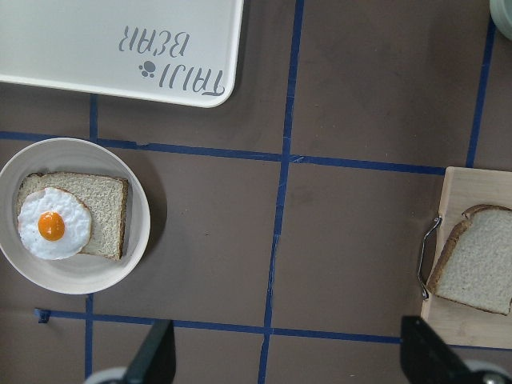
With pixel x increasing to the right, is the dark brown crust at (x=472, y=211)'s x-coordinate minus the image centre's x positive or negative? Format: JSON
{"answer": "positive"}
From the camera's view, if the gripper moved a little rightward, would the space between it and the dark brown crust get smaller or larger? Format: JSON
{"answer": "smaller"}
